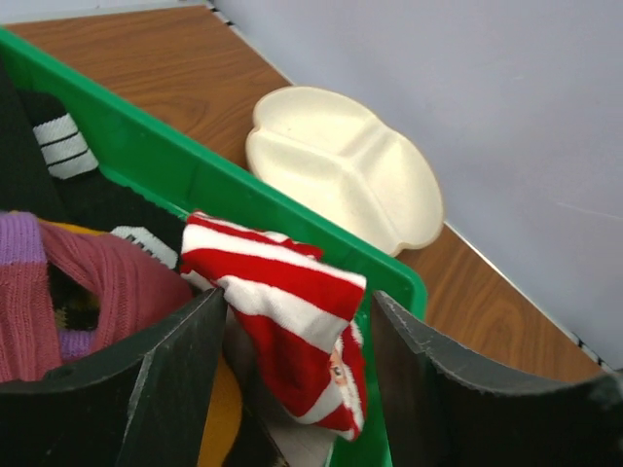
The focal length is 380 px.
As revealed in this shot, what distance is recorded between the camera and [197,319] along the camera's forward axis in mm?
112

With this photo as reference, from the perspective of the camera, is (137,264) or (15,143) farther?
(15,143)

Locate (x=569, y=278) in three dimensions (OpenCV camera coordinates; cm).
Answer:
(30.2, 5.0, 44.9)

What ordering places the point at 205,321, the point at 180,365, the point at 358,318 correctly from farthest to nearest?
the point at 358,318, the point at 205,321, the point at 180,365

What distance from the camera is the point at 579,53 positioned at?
344 mm

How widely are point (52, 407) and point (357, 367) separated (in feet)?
0.65

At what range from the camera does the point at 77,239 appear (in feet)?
0.51

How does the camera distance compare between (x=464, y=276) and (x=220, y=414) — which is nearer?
(x=220, y=414)

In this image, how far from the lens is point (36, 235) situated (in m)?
0.15

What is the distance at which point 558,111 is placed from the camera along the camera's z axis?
14.78 inches

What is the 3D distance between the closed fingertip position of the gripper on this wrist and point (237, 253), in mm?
29

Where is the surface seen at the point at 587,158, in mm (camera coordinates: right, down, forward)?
(274, -80, 381)

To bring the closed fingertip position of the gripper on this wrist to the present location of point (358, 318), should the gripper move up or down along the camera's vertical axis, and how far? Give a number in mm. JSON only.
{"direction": "down", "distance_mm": 42}

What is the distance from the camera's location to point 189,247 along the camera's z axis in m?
0.15

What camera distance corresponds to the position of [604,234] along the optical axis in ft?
1.33

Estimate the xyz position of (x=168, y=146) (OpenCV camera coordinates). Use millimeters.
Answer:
(-100, -61, 255)

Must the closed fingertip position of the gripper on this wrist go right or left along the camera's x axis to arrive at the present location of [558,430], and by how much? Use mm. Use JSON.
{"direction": "right", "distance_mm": 35}

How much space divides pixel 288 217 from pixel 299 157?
10.3cm

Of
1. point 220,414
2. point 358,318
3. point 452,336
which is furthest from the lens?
point 452,336

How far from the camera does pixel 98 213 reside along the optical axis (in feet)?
0.82

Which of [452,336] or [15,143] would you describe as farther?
[452,336]

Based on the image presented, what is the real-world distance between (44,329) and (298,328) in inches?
3.61

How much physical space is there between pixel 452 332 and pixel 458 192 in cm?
19.9

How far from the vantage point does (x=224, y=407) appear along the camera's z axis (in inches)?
6.45

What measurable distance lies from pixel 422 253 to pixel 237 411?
10.80 inches

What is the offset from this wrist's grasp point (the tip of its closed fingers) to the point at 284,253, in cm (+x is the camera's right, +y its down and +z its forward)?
(-0.5, -1.8, 0.3)

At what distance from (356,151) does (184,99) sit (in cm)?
17.9
